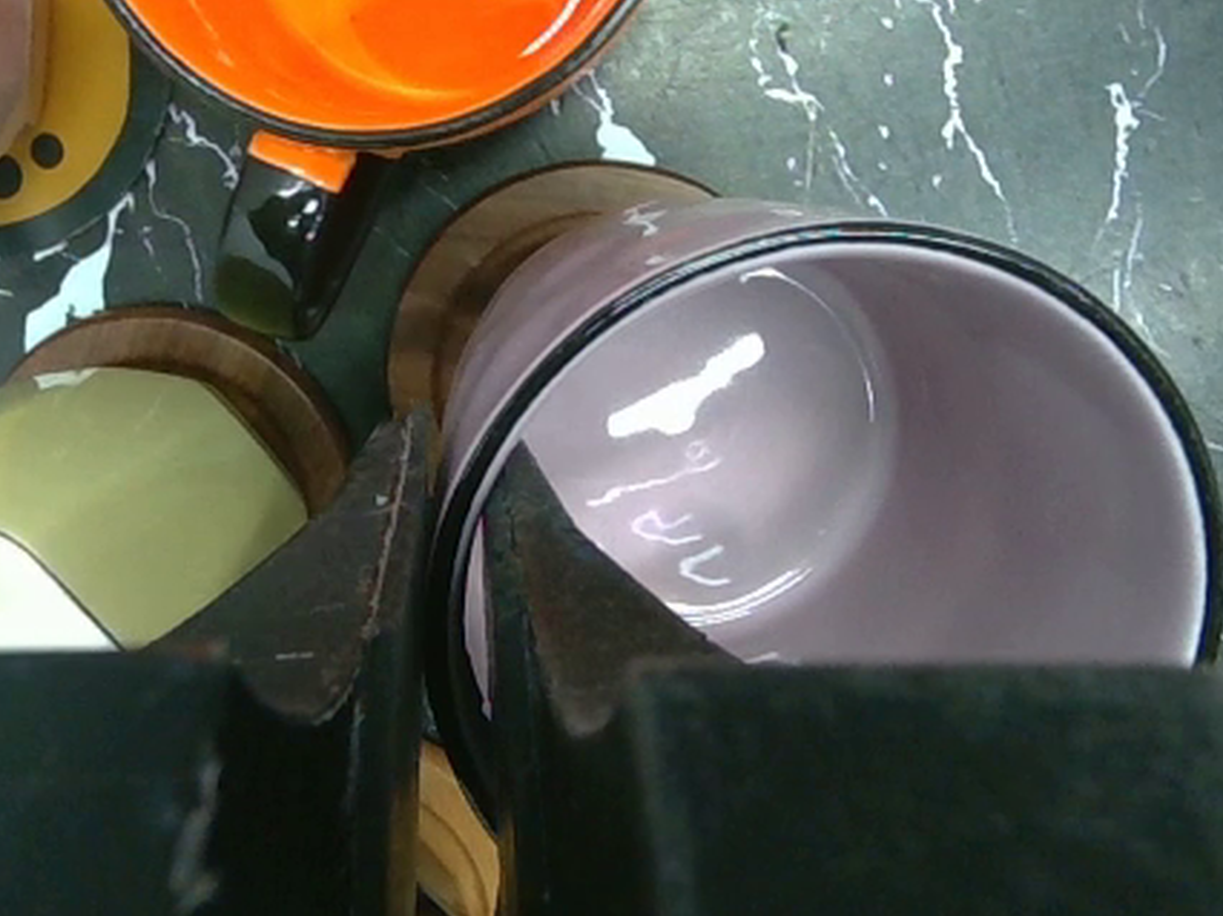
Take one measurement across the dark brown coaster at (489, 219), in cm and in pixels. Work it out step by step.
Actual size: about 6.6 cm
Edge pixels: (387, 369), (630, 167)
Size in pixels = sqrt((630 - 387)^2 + (369 - 167)^2) = 316 px
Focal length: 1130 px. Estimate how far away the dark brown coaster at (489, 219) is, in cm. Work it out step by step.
Distance = focal length * actual size / size in pixels = 1130 * 6.6 / 316 = 23.6 cm
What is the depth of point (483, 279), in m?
0.235
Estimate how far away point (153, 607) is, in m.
0.152
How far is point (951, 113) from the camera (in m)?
0.229
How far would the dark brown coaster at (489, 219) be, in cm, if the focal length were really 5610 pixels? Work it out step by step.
Distance = focal length * actual size / size in pixels = 5610 * 6.6 / 316 = 117.2 cm
